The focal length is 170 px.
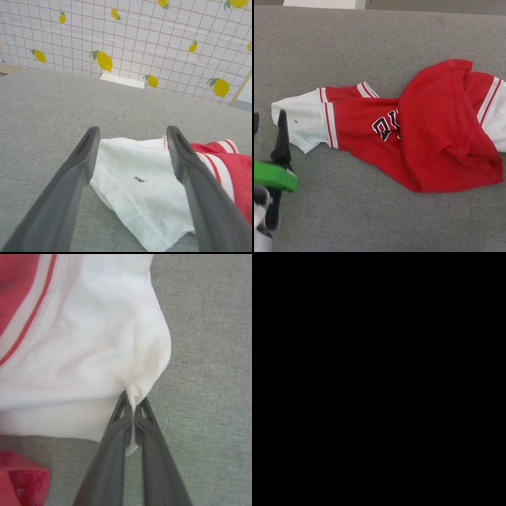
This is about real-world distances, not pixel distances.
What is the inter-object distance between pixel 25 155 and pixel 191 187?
19.1cm

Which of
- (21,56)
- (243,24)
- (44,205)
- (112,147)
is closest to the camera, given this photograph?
(44,205)

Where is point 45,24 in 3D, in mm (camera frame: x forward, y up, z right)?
(747, 464, -368)

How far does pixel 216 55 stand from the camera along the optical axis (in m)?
0.73

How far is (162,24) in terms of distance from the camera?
685 mm

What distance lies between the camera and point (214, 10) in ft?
2.06

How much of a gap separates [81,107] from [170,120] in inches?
5.74

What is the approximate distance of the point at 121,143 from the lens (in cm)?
16.6

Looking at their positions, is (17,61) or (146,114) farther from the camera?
(17,61)

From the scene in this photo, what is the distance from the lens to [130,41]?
2.450ft

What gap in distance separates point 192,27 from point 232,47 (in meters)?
0.19

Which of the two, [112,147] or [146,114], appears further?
[146,114]

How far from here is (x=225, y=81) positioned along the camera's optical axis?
802mm

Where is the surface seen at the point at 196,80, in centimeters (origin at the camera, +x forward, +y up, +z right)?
(82.1, 22.1, 34.7)

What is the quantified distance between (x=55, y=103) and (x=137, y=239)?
0.744 feet

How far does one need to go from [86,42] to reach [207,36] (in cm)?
53.2

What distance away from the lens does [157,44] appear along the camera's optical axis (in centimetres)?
73.9

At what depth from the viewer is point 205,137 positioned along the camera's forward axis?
0.26 meters

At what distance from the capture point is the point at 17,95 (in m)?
0.29

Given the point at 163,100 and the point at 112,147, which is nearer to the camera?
the point at 112,147

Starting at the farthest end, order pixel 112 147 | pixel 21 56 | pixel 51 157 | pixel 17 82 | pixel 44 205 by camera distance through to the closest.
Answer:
pixel 21 56, pixel 17 82, pixel 51 157, pixel 112 147, pixel 44 205

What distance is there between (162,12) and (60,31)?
18.08 inches

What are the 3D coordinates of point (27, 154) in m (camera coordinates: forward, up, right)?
(0.198, -0.033, -0.114)
